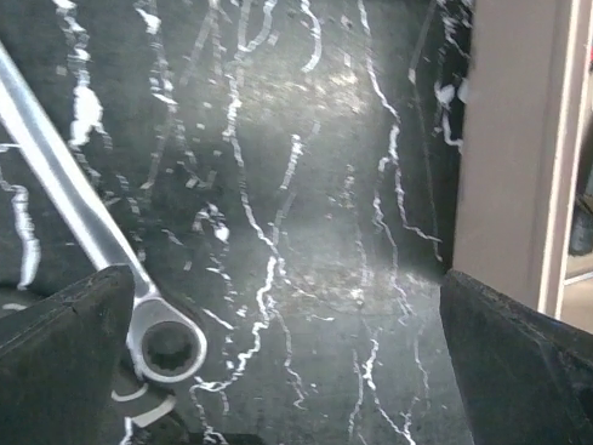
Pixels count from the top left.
Query: What's the as-the-crow-flies distance from the wrench at x=44, y=158 to point x=143, y=228? (Unit: inches) No need to be exact.
Result: 2 inches
Query: is the wrench at x=44, y=158 closer than 20 inches to the camera
Reply YES or NO.
Result: YES
Query: Say which is more distant from the camera: point x=513, y=124 or point x=245, y=207.
Result: Point x=245, y=207
Query: Report the depth value at point x=335, y=115. (Unit: inches) No need to be exact.
Result: 10 inches
Query: How much distance separates the camera from point x=143, y=228? (Unit: inches) No need to be exact.
Result: 10 inches
